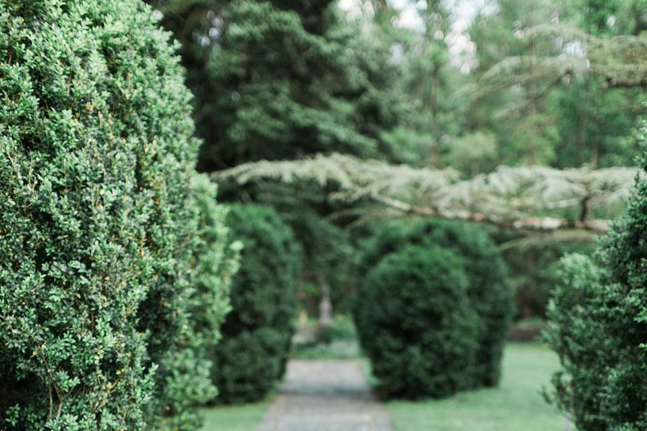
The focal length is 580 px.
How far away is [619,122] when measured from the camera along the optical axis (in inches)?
506

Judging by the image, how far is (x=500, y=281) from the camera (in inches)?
390

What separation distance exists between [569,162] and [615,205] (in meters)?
12.7

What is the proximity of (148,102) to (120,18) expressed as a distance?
51 centimetres

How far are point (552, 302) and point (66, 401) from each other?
3.98m

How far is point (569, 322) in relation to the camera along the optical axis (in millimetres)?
4961

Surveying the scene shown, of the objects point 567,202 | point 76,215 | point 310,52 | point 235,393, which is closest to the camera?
point 76,215

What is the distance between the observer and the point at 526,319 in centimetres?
2161

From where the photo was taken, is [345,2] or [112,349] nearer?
[112,349]

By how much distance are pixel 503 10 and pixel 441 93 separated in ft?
22.6

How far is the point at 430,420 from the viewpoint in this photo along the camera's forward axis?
7.44 metres

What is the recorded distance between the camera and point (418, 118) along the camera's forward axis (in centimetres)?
1595

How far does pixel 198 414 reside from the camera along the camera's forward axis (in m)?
4.92

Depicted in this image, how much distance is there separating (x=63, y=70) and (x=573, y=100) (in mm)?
15535

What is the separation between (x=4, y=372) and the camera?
10.9 feet

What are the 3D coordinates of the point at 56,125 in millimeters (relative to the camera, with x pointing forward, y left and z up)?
(3094, 1429, 481)

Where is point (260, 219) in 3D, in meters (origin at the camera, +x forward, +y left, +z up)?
(9.07, 0.99, -0.06)

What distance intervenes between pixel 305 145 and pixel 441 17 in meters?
13.2

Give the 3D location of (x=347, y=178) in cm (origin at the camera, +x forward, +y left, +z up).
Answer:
(802, -33, 51)

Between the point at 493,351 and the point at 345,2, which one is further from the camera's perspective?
the point at 345,2

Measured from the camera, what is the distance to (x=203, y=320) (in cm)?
512

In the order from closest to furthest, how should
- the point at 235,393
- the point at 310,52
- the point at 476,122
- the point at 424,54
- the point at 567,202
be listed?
1. the point at 567,202
2. the point at 235,393
3. the point at 310,52
4. the point at 424,54
5. the point at 476,122

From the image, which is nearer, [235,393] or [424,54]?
[235,393]
